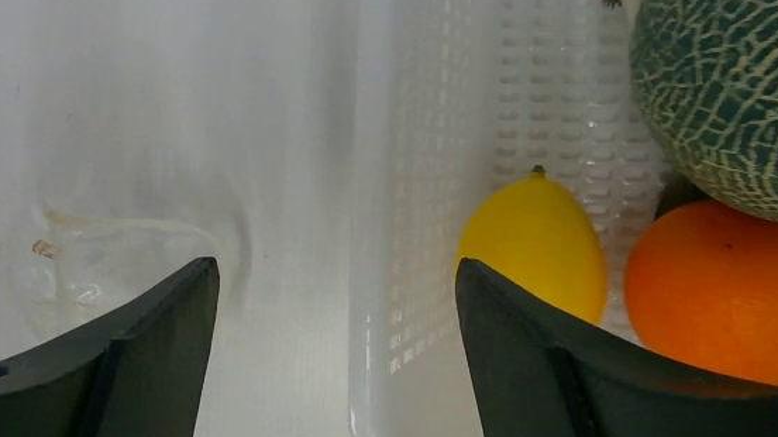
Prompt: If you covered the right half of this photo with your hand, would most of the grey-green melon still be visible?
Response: no

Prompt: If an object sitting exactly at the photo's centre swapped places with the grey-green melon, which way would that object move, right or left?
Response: right

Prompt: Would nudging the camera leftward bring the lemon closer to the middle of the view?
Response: no

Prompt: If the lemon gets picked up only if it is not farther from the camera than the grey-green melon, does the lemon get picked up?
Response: no

